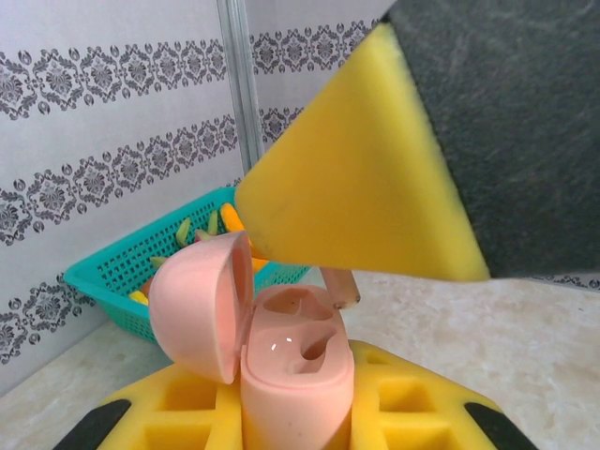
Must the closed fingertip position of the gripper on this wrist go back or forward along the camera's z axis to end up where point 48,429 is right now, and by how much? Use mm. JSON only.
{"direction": "forward", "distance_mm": 302}

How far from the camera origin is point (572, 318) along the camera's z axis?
0.467 metres

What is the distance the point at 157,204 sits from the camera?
2.016ft

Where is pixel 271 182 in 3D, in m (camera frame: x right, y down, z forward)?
(-0.004, -0.007, 0.060)

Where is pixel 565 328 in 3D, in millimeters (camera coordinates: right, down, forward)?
(337, 124, 451)

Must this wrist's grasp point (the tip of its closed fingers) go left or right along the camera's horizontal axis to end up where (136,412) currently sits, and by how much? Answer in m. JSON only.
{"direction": "left", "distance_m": 0.028}

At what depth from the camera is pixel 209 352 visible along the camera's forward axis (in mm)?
64

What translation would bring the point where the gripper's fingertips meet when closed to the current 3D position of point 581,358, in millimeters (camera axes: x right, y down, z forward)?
(323, 113, 317)

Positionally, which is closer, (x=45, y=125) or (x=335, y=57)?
(x=45, y=125)

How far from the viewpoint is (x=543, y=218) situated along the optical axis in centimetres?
4.7

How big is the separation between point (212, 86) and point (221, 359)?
2.279 feet

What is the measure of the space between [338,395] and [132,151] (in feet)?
1.896

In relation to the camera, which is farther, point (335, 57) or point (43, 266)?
point (335, 57)

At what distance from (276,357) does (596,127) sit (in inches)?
2.32

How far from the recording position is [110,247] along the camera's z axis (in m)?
0.538

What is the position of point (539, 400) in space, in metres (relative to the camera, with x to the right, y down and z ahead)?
(0.249, 0.175, 0.369)

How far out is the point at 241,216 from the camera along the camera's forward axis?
6.7cm

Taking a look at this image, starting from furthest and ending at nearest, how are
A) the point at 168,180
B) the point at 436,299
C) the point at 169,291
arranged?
the point at 168,180 > the point at 436,299 > the point at 169,291

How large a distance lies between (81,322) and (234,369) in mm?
550

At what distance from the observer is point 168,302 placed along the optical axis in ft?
0.210

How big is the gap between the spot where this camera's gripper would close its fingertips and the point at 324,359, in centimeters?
2.9

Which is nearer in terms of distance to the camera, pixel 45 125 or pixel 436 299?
pixel 45 125

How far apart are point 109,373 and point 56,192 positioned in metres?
0.241

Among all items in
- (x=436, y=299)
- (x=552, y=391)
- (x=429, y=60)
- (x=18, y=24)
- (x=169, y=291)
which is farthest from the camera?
(x=436, y=299)

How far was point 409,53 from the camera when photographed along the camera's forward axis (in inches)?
1.72

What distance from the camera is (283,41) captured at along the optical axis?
2.168 ft

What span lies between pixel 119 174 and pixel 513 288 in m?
0.603
